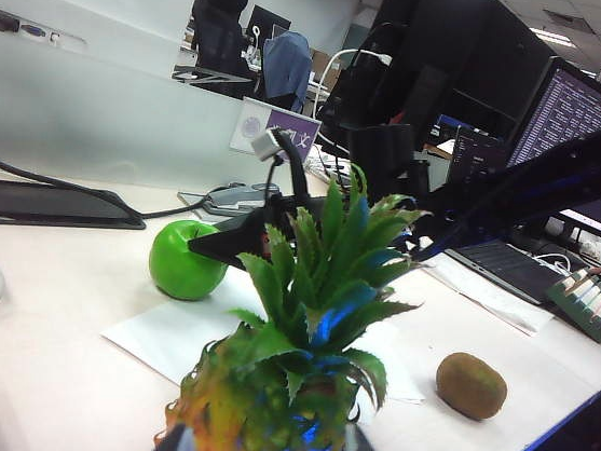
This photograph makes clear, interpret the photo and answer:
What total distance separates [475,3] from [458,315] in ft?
2.77

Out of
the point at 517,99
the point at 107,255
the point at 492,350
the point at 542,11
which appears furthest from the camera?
the point at 542,11

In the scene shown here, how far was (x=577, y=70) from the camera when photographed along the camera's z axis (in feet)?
4.19

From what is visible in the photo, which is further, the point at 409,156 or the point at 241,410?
the point at 409,156

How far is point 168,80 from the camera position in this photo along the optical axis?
70.9cm

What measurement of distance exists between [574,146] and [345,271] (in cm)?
25.6

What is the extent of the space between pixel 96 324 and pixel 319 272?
0.27m

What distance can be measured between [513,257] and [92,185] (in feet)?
3.11

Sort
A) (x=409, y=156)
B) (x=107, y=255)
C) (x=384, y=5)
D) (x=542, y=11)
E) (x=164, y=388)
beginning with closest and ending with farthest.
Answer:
(x=164, y=388), (x=409, y=156), (x=107, y=255), (x=384, y=5), (x=542, y=11)

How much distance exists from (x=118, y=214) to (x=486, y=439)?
48.6 cm

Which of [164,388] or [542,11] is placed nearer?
[164,388]

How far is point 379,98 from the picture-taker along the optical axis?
47.15 inches

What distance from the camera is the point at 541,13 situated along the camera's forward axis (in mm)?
5903

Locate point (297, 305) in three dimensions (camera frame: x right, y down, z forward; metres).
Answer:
(-0.002, 0.038, 0.231)

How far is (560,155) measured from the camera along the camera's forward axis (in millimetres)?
380

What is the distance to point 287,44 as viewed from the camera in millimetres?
3398

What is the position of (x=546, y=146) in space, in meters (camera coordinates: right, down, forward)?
(0.669, -0.216, 1.323)

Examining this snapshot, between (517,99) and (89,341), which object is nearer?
(89,341)

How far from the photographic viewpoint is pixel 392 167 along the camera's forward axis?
0.44 metres

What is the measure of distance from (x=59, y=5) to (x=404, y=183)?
0.58 m

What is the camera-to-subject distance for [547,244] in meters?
1.53

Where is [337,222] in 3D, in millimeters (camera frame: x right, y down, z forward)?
(17, -1, 228)

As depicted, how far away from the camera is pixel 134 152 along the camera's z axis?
2.399ft
